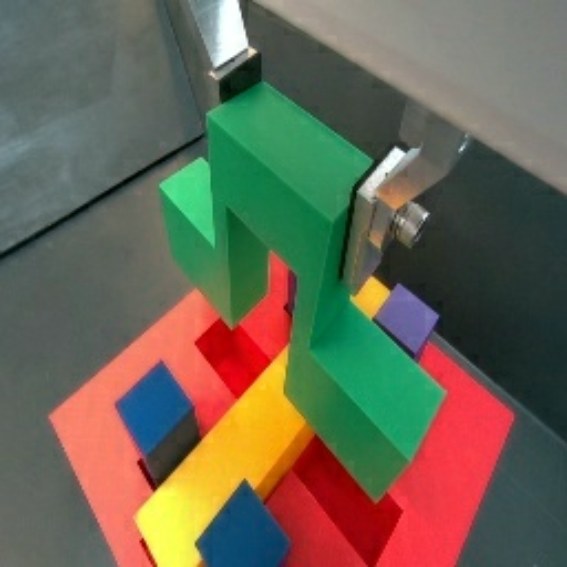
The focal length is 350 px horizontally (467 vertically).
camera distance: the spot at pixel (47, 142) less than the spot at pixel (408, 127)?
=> no
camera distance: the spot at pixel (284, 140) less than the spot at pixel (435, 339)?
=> yes
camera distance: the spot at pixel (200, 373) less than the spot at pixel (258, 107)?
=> no
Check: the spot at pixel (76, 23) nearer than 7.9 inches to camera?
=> no
